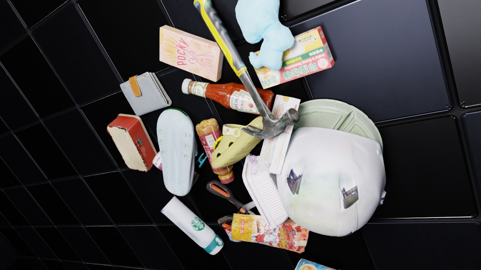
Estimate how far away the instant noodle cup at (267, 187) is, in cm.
83.5
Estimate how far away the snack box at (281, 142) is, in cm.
71.5
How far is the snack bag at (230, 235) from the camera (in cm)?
105.6
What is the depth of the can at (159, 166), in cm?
100.5
